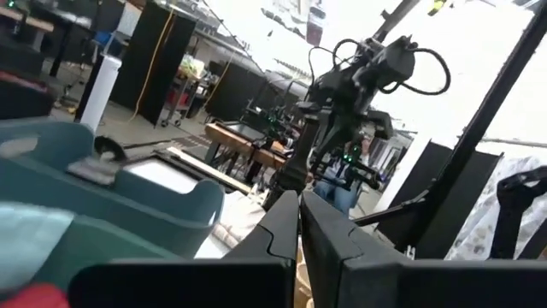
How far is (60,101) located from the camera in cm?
315.9

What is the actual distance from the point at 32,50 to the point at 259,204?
307.3 cm

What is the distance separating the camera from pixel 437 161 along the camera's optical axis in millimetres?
3590

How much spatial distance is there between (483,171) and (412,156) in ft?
4.719

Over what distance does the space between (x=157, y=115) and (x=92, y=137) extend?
4.119 meters

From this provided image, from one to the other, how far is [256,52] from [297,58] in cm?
69.0

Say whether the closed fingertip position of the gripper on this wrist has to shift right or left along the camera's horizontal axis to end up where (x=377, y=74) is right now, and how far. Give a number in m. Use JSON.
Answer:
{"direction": "right", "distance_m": 0.164}

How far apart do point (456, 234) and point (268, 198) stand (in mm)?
2826

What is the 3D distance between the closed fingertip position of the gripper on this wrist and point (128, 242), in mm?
198

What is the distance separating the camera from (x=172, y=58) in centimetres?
407.3

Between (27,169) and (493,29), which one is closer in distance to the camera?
(27,169)

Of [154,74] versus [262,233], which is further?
[154,74]

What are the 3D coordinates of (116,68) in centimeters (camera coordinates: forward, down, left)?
(211.5, -67.3, 122.1)

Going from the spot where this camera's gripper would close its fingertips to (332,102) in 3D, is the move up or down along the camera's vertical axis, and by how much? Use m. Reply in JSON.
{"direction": "up", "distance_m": 0.117}

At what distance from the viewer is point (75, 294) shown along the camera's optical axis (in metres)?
0.035

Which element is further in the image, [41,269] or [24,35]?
[24,35]

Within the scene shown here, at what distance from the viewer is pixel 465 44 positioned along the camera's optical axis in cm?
338.2

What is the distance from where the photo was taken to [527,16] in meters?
2.553

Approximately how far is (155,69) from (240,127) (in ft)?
8.208

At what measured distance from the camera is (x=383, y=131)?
464 millimetres

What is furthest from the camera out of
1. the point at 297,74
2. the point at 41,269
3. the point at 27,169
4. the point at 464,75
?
the point at 297,74

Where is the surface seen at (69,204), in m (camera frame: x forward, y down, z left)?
(0.287, 0.051, 0.216)

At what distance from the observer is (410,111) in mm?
4376

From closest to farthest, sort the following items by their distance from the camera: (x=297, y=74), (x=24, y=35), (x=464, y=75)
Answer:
(x=24, y=35) < (x=464, y=75) < (x=297, y=74)

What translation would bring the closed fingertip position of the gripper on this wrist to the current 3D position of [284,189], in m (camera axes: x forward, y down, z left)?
(0.636, 0.070, -0.014)

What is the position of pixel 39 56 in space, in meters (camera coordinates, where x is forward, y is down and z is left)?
(2.633, -0.955, 2.263)

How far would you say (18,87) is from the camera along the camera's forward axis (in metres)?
2.222
